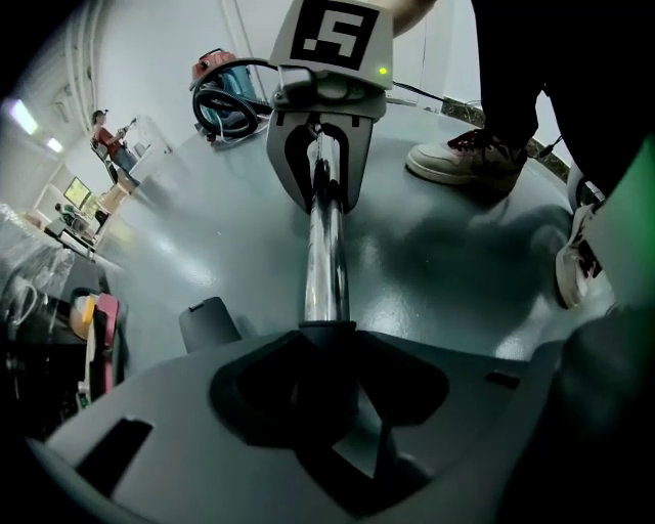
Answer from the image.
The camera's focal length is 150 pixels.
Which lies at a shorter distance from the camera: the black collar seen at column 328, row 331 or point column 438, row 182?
The black collar seen at column 328, row 331 is closer.

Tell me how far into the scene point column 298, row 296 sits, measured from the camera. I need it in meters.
Close to 0.184 meters.

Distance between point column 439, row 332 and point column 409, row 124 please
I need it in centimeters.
Best guess: 63.6 centimeters.

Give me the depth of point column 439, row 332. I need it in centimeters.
Around 14.3 centimeters.

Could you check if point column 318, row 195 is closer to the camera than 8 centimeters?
Nope.

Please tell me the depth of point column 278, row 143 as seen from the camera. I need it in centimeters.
Point column 278, row 143 sits about 12.8 centimeters away.

